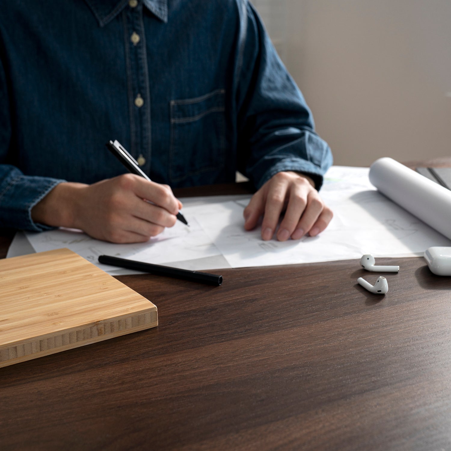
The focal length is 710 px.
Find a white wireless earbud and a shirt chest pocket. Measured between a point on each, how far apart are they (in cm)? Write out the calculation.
White wireless earbud: pixel (373, 267), depth ≈ 74.3 cm
Shirt chest pocket: pixel (196, 135), depth ≈ 115.1 cm
Offset in the image plane ≈ 27.7 cm
Depth offset = 115.1 − 74.3 = 40.8 cm
Distance = √(offset in the image plane² + depth offset²) = √(27.7² + 40.8²) = 49.3 cm
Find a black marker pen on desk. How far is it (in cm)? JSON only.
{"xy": [162, 270], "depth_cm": 73.9}
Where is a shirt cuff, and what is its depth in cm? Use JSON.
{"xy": [297, 168], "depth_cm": 95.7}
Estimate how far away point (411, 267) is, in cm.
75.4
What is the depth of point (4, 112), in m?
1.017
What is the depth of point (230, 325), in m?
0.655
